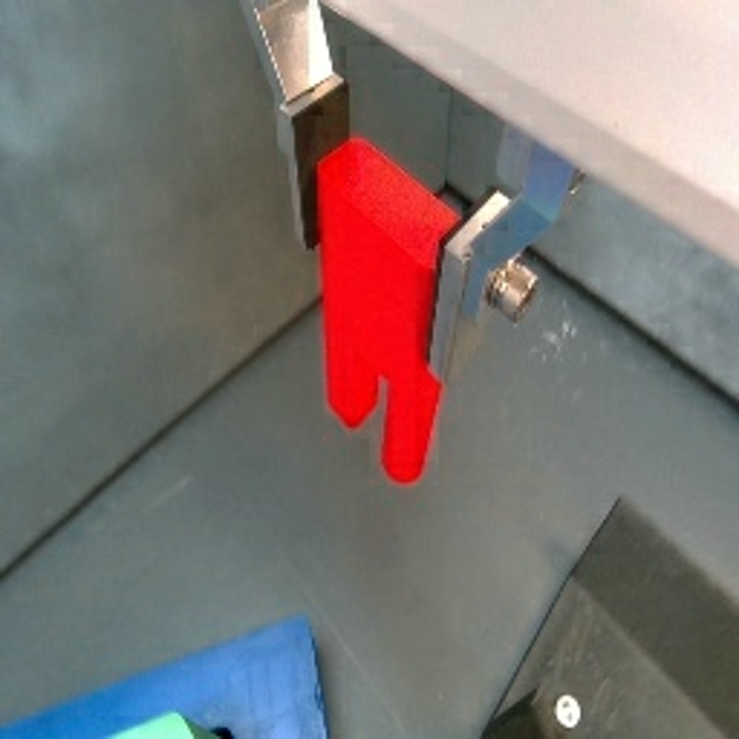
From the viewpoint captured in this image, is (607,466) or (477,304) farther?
(607,466)

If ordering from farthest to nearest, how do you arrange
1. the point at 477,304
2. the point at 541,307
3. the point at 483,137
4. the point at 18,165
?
1. the point at 483,137
2. the point at 541,307
3. the point at 18,165
4. the point at 477,304

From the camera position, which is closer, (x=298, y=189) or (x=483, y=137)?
(x=298, y=189)

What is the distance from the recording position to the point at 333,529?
0.252m

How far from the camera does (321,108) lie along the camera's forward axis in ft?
0.428

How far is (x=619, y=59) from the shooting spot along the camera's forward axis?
0.199 feet

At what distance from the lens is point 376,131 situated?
13.49 inches

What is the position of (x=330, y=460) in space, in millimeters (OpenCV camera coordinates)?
(-18, 41, 272)

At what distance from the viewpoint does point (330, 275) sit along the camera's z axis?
0.155 metres

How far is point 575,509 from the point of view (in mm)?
258

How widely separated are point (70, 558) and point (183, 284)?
0.130 metres

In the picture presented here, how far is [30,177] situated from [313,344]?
6.80 inches

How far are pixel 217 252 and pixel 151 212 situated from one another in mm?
41

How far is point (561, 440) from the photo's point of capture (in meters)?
0.279

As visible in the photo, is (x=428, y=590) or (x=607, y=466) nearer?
(x=428, y=590)

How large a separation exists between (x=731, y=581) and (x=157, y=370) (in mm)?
333

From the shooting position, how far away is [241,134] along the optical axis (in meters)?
0.289

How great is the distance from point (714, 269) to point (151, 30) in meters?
0.365

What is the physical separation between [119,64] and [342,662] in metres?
0.271

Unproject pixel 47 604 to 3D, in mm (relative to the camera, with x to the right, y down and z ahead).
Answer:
(-163, 92, 232)

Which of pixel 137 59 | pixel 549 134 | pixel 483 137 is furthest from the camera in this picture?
pixel 483 137

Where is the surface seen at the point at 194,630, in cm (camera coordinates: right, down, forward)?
(-8.4, 10.0, 22.7)

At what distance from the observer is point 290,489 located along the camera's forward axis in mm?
263
